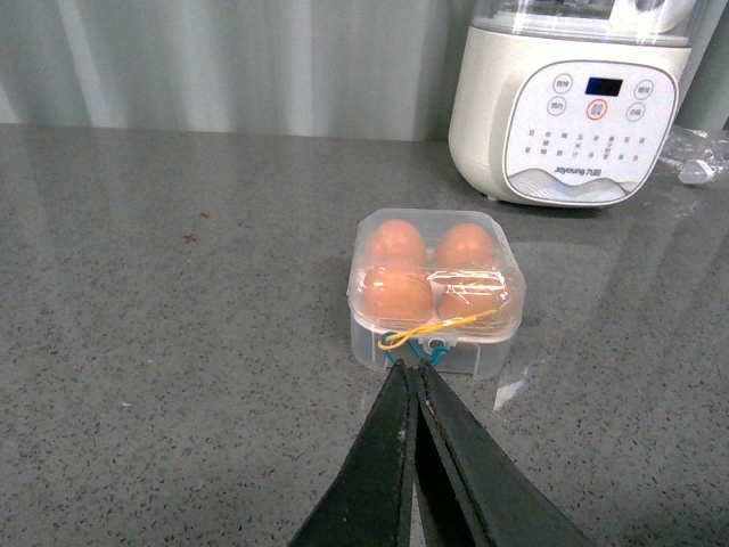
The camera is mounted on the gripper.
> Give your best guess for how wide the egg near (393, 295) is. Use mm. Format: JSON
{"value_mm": 28}
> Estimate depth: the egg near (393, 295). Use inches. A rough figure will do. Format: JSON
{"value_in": 10}
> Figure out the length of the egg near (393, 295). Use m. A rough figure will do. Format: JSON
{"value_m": 0.04}
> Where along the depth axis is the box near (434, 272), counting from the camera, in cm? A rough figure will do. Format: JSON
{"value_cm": 26}
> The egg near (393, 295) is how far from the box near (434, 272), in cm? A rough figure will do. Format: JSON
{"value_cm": 3}
